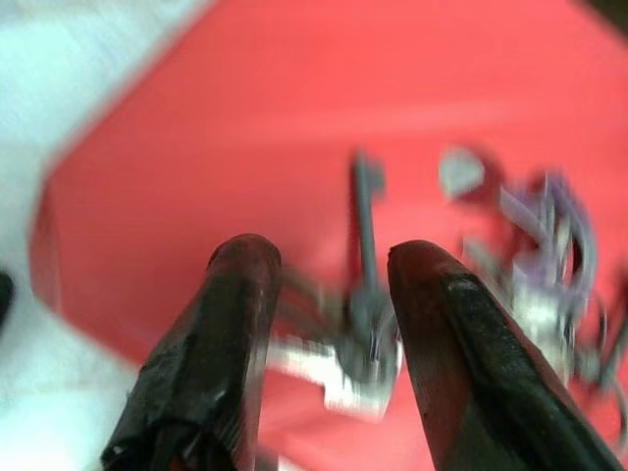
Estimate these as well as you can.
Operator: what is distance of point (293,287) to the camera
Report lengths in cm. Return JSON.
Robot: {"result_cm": 13.5}
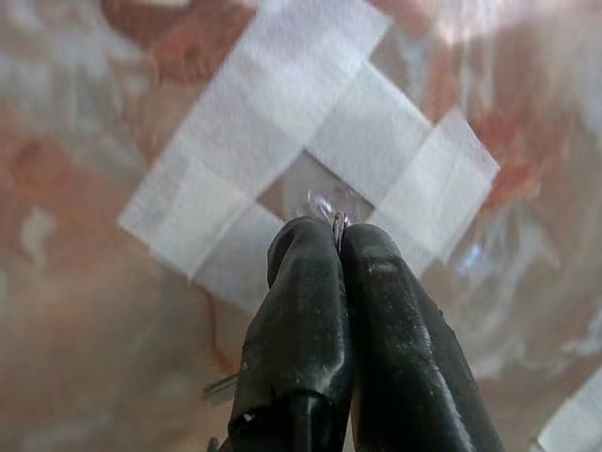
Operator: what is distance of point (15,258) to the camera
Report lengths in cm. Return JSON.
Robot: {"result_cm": 10.9}
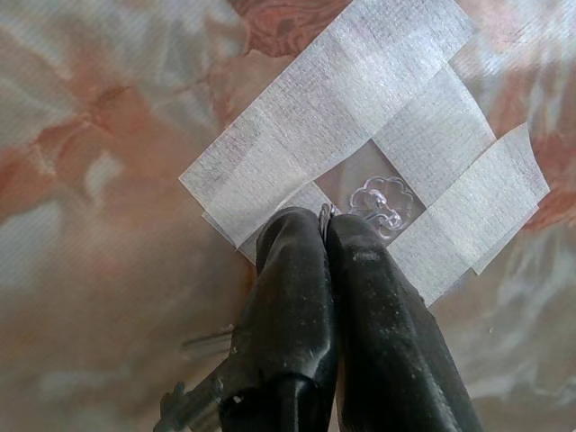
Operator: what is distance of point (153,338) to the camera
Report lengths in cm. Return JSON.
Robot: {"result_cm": 12.2}
